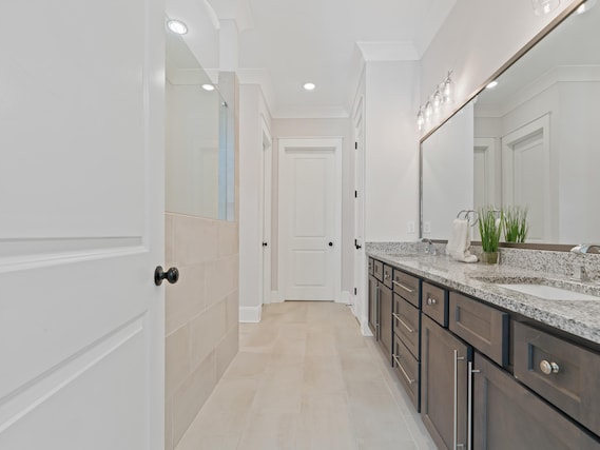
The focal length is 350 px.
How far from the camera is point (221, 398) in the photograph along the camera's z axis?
217cm

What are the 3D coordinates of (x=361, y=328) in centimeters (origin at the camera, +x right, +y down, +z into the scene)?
(63, 106, 362)

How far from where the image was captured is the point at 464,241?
2.17m

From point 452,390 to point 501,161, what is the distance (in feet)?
4.32

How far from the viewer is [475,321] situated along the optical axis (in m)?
1.16

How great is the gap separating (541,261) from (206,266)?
1.77 m

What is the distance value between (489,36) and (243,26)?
194 cm

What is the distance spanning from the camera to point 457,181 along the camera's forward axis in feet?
8.37

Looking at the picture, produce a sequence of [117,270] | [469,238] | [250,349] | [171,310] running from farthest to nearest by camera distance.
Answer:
[250,349]
[469,238]
[171,310]
[117,270]

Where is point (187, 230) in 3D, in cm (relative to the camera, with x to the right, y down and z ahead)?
(-57, 3, 182)

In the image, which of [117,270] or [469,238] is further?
[469,238]

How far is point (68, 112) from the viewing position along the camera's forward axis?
64cm

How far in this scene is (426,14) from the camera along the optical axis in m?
2.91

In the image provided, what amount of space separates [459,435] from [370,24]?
122 inches

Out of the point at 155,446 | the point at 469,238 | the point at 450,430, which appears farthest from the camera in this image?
the point at 469,238

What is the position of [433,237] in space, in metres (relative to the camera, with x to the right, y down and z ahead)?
(1.15, 0.11, 2.99)

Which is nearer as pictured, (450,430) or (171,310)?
(450,430)

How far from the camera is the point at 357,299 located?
4021 millimetres

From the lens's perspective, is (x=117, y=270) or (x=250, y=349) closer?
(x=117, y=270)

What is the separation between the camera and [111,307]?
2.52ft

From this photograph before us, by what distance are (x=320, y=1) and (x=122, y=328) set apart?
2835 millimetres

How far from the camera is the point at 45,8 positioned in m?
0.58

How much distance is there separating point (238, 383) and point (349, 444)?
949 millimetres
